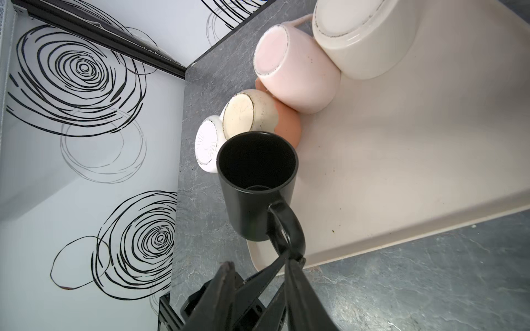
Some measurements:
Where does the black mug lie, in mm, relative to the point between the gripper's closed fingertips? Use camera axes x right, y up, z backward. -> -2, 59, -125
